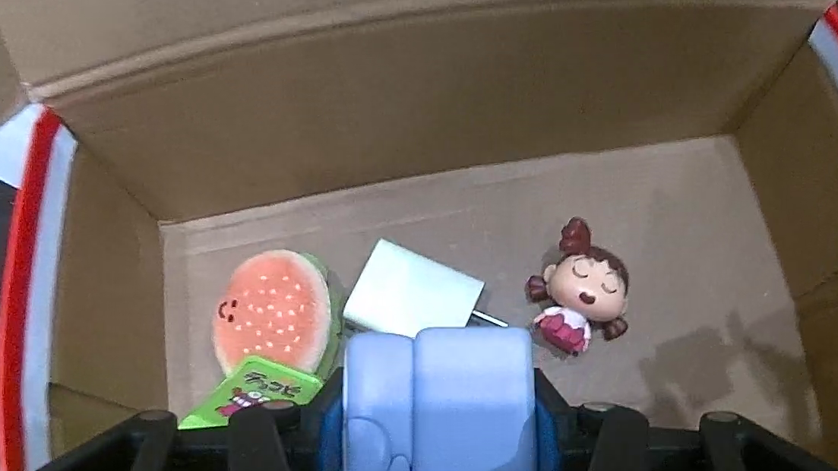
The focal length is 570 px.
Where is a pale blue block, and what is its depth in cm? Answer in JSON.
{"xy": [472, 411], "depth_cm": 12.2}
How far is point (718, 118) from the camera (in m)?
0.24
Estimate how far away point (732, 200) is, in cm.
24.7
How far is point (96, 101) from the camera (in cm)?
15.9
